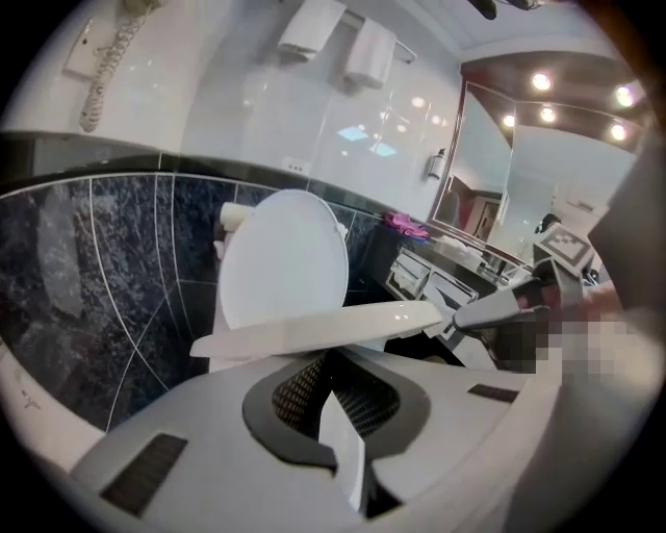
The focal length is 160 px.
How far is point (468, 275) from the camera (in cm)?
34.0
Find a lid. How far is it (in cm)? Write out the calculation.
Pixel: (285, 265)
Edges: (220, 266), (344, 244)
Size in pixels = sqrt((344 - 220)^2 + (266 - 244)^2) = 126 px
Actual size: about 32.7 cm
Distance = focal length * actual size / size in pixels = 160 * 32.7 / 126 = 41.5 cm
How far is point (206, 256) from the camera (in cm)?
50.9
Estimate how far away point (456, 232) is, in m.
0.740
